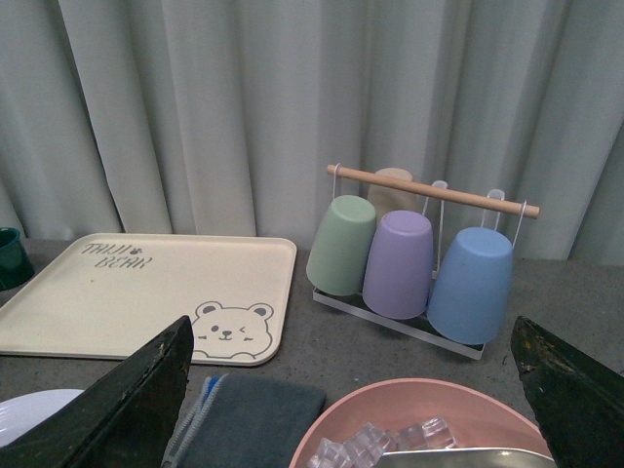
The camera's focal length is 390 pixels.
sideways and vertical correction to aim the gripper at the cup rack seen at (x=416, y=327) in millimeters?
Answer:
The lateral and vertical move bringing the gripper in line with the cup rack seen at (x=416, y=327) is 120 mm to the right and 264 mm down.
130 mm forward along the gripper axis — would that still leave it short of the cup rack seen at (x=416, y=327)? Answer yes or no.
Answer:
yes
